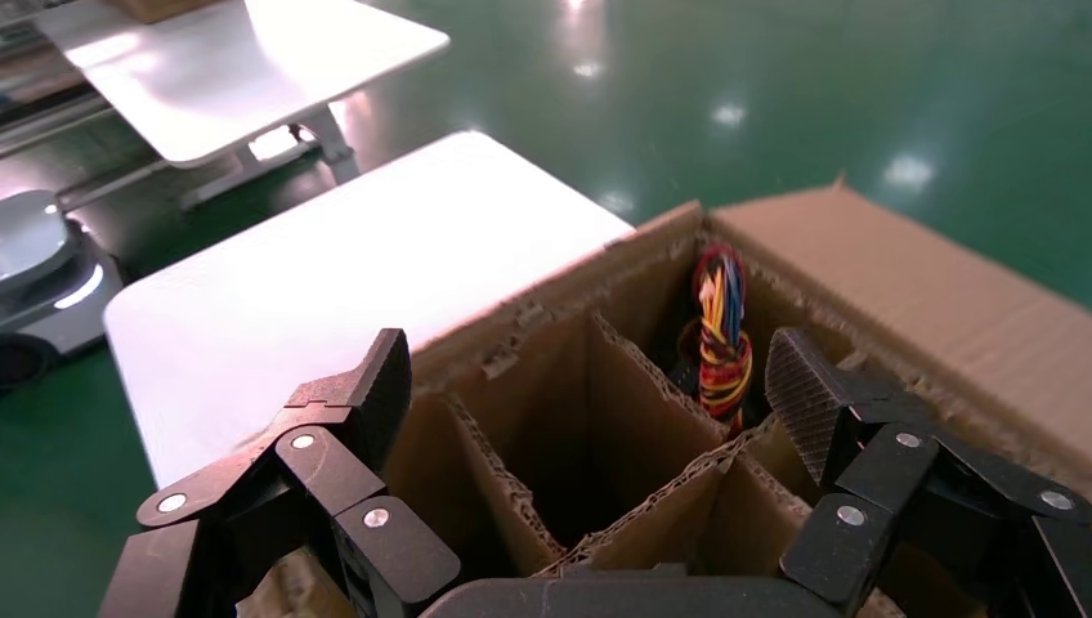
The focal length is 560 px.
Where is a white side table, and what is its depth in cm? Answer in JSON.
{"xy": [322, 285], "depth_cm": 71.5}
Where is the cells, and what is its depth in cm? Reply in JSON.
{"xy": [591, 388], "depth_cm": 31.6}
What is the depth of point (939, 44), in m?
2.30
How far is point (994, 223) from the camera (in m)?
1.56
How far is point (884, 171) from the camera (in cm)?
174.9
